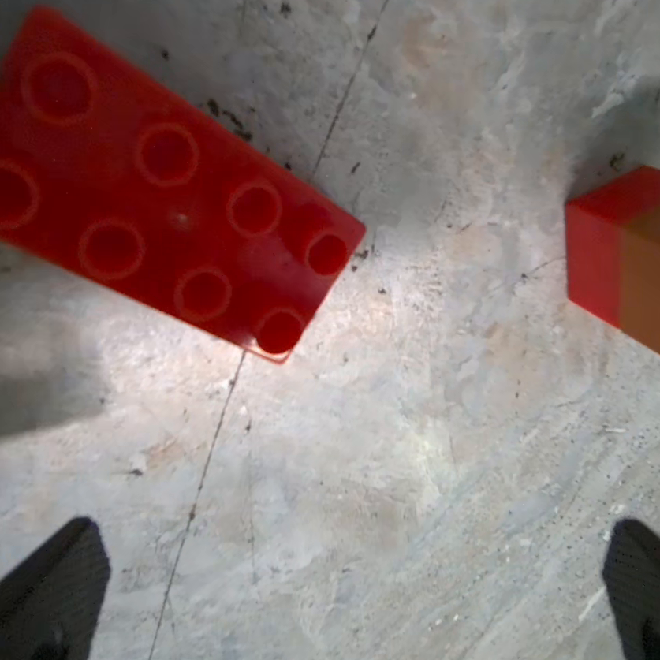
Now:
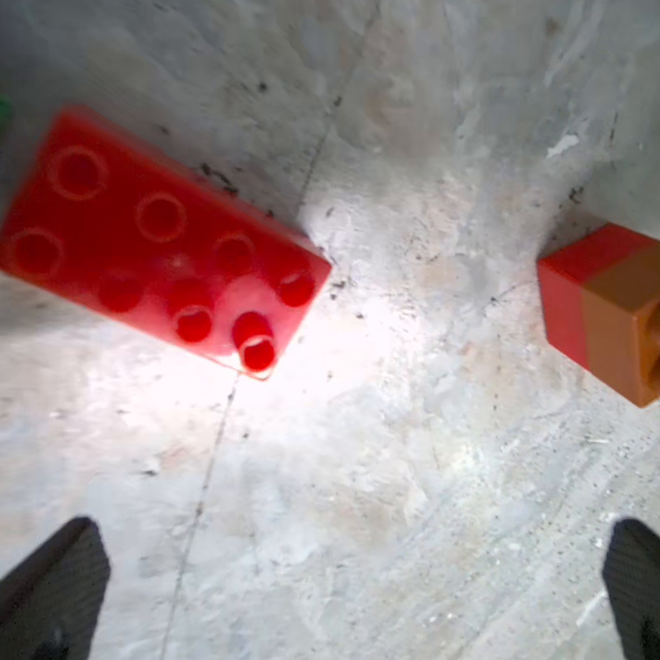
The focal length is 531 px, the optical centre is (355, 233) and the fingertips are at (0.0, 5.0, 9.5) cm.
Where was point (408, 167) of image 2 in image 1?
[444, 119]
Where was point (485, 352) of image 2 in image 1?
[511, 334]
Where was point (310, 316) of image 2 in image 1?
[332, 288]
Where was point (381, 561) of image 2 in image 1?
[389, 563]
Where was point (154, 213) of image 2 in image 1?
[157, 148]
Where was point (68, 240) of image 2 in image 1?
[45, 178]
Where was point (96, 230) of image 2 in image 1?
[82, 167]
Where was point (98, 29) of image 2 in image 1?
out of view
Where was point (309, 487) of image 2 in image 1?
[316, 485]
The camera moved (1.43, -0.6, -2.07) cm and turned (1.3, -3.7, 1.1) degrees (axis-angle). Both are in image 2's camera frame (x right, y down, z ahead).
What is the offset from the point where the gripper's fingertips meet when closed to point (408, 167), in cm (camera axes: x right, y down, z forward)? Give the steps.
Match in image 1: (444, 119)
Lens distortion: small
Without the rotation = (444, 119) rotated by (-1.3, 3.7, -1.1) degrees = (477, 128)
Shift in x = 477 - 408 = 69 px
Pixels from centre = 477 - 355 = 122 px
Depth = (focal length * move right - pixels from centre * move ahead) / shift = (531 * 1.43 - 122 * (-2.07)) / 69 = (759.33 - (-252.54)) / 69 = 1011.87 / 69 = 14.7 cm
Right of the camera = (x - centre x) * depth / focal length = (408 - 355) * 14.7 / 531 = 1.5 cm
Down from the camera = (y - centre y) * depth / focal length = (167 - 233) * 14.7 / 531 = -1.8 cm
From the fingertips = (right, down, depth) - fingertips = (1.5, -1.8, 14.7) - (0.0, 5.0, 9.5) = (1.5, -6.8, 5.2) cm
Between the fingers? no
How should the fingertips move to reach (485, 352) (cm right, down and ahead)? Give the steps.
Match in image 1: (511, 334)
Lens distortion: small
Without the rotation = (511, 334) rotated by (-1.3, 3.7, -1.1) degrees = (552, 345)
Shift in x = 552 - 485 = 67 px
Pixels from centre = 552 - 355 = 197 px
Depth = (focal length * move right - pixels from centre * move ahead) / shift = (531 * 1.43 - 197 * (-2.07)) / 67 = (759.33 - (-407.79)) / 67 = 1167.12 / 67 = 17.4 cm
Right of the camera ~ 4.3 cm
Down from the camera ~ 3.7 cm
From the fingertips = (right, down, depth) - fingertips = (4.3, 3.7, 17.4) - (0.0, 5.0, 9.5) = (4.3, -1.3, 7.9) cm
Between the fingers? no
